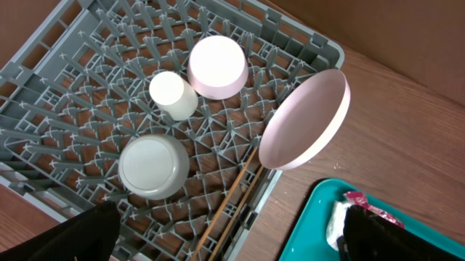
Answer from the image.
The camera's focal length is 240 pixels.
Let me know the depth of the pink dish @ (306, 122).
38.8 cm.
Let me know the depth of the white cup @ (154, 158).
37.8 cm.
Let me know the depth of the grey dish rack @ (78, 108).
48.0 cm.
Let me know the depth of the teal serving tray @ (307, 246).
45.0 cm.
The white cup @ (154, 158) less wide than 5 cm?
No.
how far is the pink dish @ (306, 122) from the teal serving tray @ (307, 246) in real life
24.6 cm.
